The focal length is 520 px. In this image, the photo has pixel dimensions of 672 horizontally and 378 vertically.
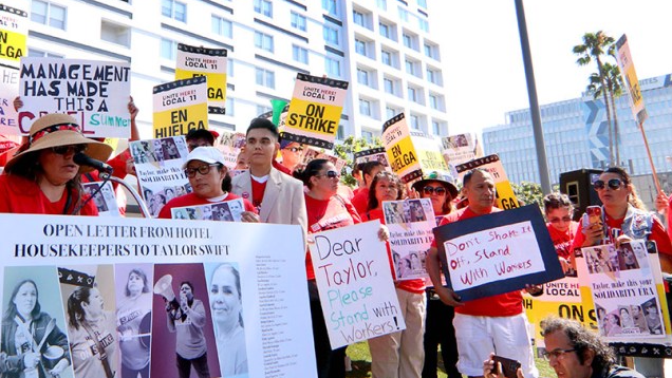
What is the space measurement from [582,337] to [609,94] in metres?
52.7

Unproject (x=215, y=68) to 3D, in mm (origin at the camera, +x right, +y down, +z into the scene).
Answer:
(-1636, -1623, 6889)

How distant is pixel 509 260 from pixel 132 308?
336 cm

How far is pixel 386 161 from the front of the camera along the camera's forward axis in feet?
23.5

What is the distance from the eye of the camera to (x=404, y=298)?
5.00m

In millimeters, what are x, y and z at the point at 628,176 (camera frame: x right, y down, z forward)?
(2532, -106, 4977)

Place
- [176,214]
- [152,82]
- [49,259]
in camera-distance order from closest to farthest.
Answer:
[49,259]
[176,214]
[152,82]

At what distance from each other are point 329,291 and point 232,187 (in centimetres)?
125

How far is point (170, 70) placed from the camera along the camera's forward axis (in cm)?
3067

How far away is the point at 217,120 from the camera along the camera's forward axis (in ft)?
105

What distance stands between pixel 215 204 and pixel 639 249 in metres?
3.37

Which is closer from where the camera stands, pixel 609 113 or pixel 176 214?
pixel 176 214

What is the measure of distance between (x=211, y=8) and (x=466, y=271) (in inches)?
1352

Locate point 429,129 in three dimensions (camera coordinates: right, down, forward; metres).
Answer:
(9.39, -6.17, 55.90)

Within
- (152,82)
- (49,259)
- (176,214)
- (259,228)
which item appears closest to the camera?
(49,259)

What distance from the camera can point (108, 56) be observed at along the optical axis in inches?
1121

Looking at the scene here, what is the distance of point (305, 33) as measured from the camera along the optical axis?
4294cm

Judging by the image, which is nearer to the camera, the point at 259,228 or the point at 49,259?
the point at 49,259

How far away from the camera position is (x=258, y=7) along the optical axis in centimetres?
3859

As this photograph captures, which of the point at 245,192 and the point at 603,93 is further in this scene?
the point at 603,93

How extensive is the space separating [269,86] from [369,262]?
3496 centimetres

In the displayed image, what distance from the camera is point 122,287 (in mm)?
1730

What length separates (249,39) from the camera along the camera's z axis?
37172mm
